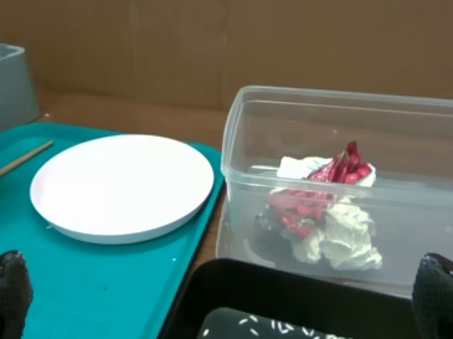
Q: Q: how far are the fingertips from the teal tray at 106,287? Give it in millimetres. No need to be exact. Digits only.
A: 257
Q: whats the distance to the plate at 122,188 from the gripper fingers
Give it in millimetres. No need to be exact. Digits only.
A: 353
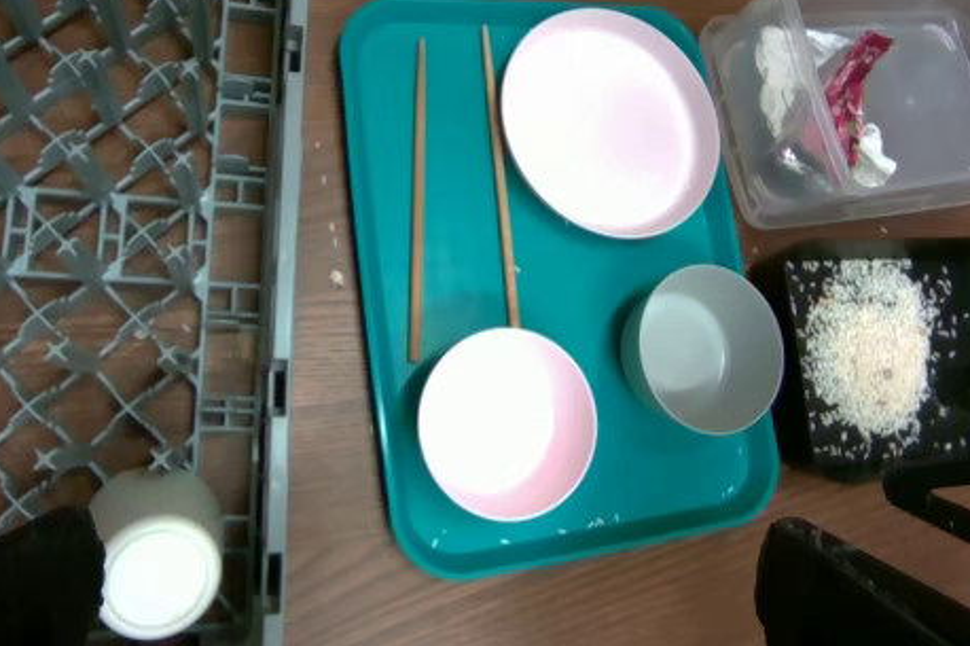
Q: Q: how far are the fingertips from the pink bowl at 507,401? Give it in millimetres. No need to be exact. Digits only.
A: 372
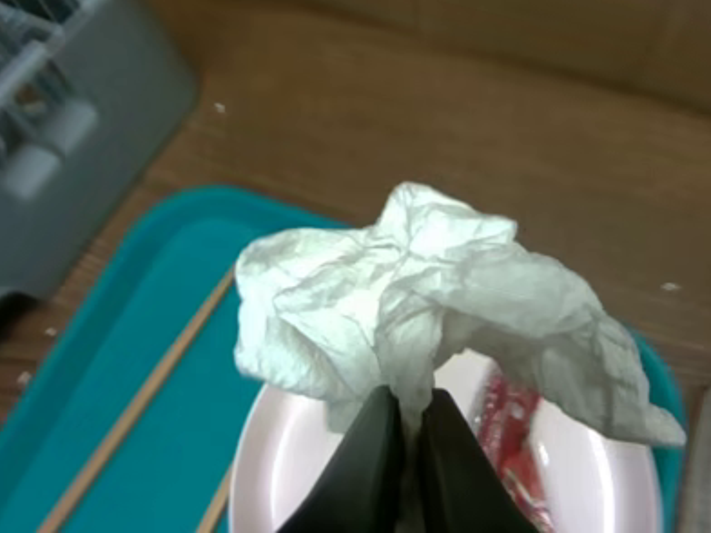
Q: Q: how far are the fingertips from the chopstick at 165,367? Give it in millimetres. No need to be exact. Digits only.
A: 241
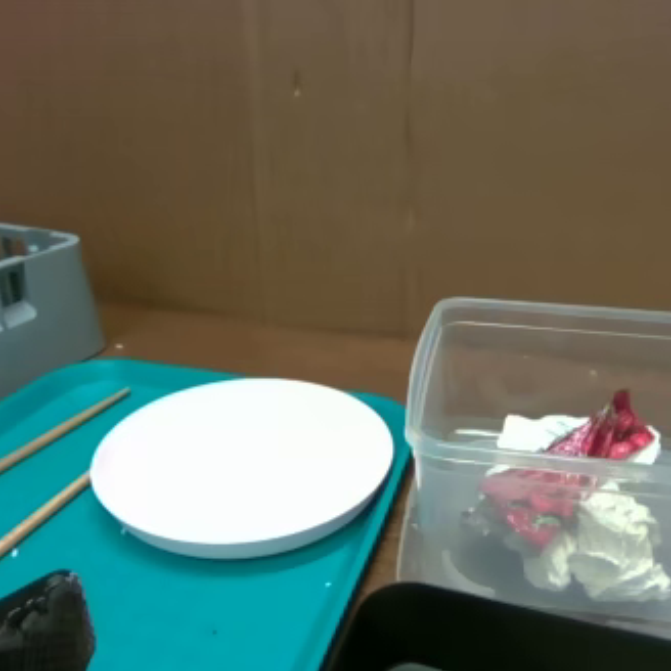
Q: Q: how far are the fingertips from the teal tray at 215,627? Give it in millimetres. No need to be exact. Digits only.
A: 258
